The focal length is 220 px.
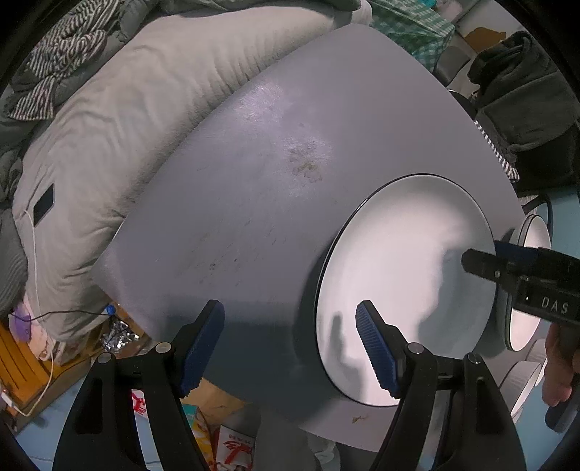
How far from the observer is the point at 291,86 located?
0.450ft

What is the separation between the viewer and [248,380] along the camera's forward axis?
0.465 feet

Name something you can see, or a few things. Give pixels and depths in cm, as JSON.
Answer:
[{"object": "white plate", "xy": [405, 290], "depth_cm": 14.7}]

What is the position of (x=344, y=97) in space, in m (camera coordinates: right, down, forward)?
(0.043, -0.116, 0.142)

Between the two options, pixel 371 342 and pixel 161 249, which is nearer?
pixel 371 342

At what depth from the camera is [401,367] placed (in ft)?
0.21

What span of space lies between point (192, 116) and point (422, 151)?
0.45 metres

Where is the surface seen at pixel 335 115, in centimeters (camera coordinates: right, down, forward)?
(3.4, -9.6, 14.2)

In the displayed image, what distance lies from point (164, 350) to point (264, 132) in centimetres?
14.0

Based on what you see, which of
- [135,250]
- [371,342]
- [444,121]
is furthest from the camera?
[444,121]

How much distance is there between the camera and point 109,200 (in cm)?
35.8

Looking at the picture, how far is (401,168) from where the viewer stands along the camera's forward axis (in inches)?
5.89

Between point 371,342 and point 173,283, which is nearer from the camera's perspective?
point 371,342

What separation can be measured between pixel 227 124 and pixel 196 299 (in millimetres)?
122

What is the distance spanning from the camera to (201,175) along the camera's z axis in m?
0.13

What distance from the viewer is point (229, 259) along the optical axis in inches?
5.44

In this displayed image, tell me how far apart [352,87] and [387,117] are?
38 millimetres

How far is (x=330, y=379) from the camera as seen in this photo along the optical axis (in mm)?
113
